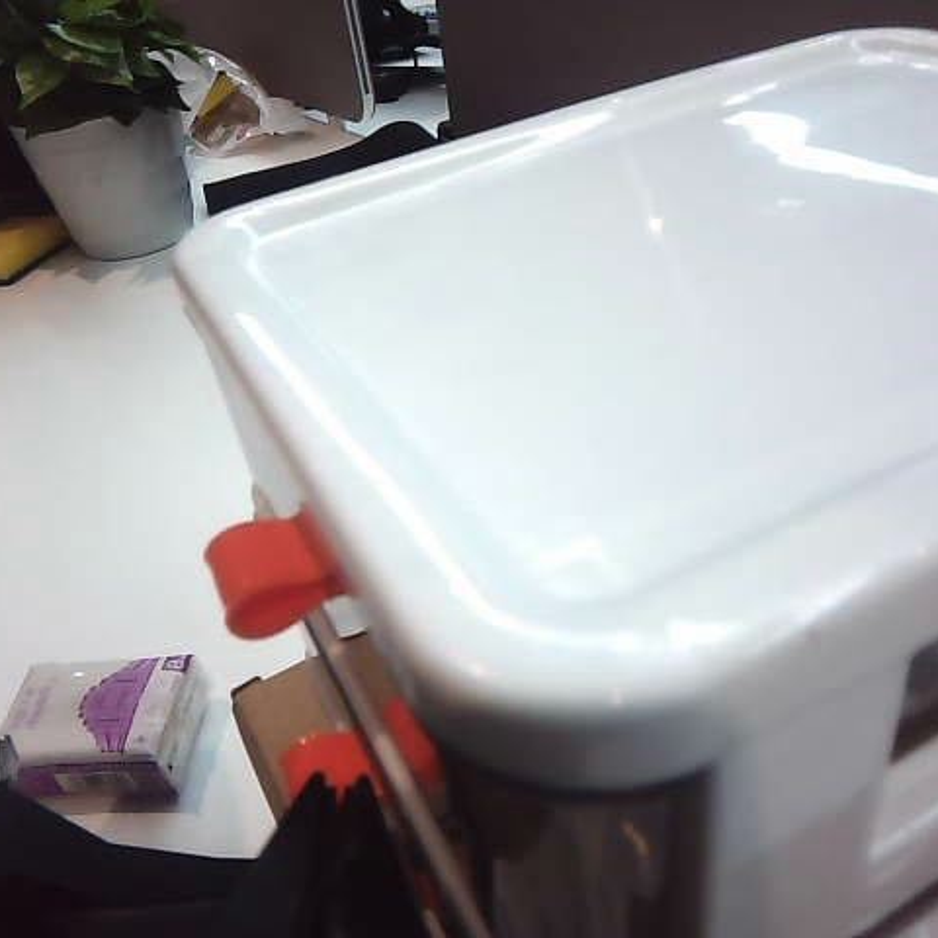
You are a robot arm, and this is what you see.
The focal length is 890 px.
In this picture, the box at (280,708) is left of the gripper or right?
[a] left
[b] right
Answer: [a]
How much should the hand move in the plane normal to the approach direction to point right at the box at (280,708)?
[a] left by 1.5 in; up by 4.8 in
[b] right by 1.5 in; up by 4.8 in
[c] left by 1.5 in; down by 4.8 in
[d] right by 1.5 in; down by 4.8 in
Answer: [c]
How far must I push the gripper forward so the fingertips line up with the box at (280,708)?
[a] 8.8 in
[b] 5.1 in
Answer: [b]
